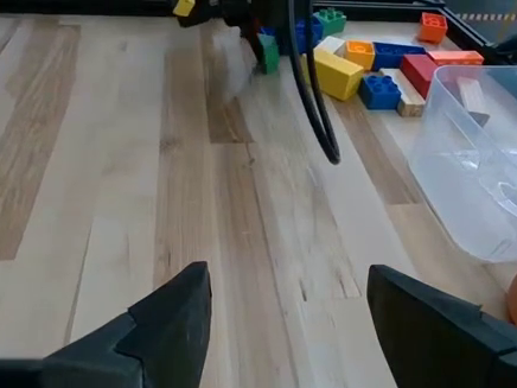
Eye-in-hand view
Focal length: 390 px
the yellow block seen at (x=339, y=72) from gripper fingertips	33.9 cm
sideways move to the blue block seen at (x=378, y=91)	right by 11.5 cm
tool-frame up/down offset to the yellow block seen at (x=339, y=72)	up by 5.2 cm
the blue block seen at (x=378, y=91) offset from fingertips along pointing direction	31.5 cm
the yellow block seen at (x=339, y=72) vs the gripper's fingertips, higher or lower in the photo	higher
